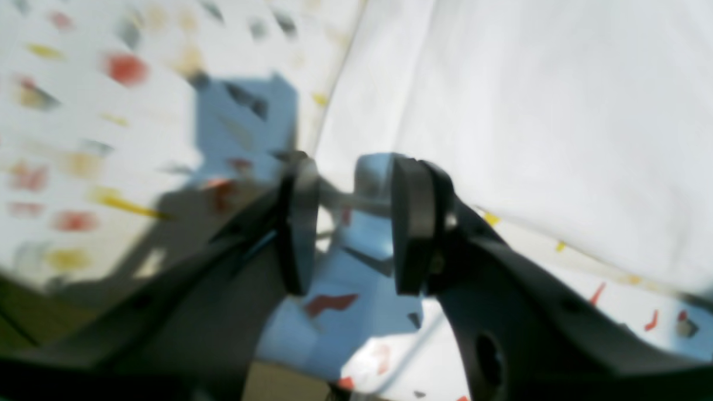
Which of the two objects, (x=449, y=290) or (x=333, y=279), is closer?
(x=449, y=290)

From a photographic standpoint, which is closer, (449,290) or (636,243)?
(449,290)

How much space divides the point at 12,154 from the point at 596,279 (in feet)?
0.836

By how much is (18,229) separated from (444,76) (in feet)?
0.602

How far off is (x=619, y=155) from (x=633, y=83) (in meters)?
0.036

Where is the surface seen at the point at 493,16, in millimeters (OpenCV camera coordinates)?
(64, -85, 146)

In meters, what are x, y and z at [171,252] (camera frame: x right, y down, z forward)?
(-0.074, 0.021, 0.129)

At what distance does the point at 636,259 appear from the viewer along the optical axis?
14.6cm

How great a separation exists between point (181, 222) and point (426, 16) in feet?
0.453

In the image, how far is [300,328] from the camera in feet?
0.436

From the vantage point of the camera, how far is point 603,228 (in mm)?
146

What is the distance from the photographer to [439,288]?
97mm

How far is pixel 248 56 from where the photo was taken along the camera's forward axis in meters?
0.136

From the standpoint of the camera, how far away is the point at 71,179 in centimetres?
12.7

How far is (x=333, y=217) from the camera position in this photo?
136 mm

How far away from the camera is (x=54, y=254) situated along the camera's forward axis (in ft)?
0.409

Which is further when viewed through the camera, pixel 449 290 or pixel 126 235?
pixel 126 235

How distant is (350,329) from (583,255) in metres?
0.114

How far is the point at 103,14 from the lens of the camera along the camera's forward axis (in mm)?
132

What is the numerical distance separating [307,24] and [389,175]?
7.4 cm

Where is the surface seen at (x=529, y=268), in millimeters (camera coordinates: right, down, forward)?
(38, 15, 69)
